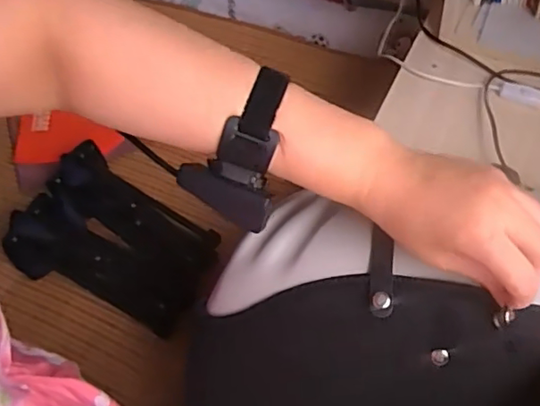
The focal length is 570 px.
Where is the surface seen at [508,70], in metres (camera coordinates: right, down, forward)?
(0.335, -0.186, 0.790)

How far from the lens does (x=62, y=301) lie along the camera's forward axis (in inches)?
40.54

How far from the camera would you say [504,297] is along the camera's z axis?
0.367 meters

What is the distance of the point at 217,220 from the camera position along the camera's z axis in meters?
1.082

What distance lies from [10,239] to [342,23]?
796mm

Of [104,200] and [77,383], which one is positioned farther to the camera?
[104,200]

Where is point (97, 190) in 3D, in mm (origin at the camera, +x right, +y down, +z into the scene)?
(-314, -22, 1064)

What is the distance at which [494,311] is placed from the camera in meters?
0.389

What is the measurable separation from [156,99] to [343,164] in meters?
0.125

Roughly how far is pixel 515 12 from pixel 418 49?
5.93 inches

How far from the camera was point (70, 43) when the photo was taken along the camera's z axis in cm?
34.1

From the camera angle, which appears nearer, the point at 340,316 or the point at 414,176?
the point at 414,176

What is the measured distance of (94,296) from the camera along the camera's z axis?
101.7 centimetres

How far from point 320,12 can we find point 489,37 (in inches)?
20.69

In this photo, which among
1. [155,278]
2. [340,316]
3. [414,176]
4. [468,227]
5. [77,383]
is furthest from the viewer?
[155,278]

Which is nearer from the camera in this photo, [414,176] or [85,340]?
[414,176]

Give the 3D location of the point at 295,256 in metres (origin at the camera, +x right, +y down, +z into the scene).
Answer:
(0.020, 0.042, 0.450)

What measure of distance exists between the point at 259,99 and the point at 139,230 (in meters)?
0.749

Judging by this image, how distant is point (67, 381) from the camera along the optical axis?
51.8cm

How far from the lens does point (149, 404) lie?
3.028 feet

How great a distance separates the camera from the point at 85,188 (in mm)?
1059

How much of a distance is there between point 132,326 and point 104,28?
71.9cm

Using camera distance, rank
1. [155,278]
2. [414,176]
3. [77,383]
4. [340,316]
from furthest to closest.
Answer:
[155,278] → [77,383] → [340,316] → [414,176]
